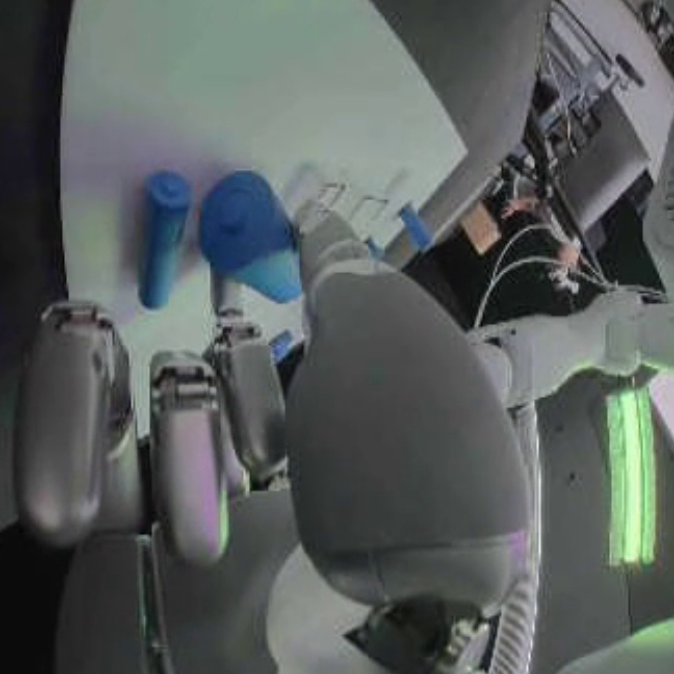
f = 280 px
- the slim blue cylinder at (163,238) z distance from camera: 8 cm
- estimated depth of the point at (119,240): 8 cm
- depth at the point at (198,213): 10 cm
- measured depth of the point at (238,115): 8 cm
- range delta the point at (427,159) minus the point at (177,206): 16 cm
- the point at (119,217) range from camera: 7 cm
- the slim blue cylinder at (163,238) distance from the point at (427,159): 23 cm
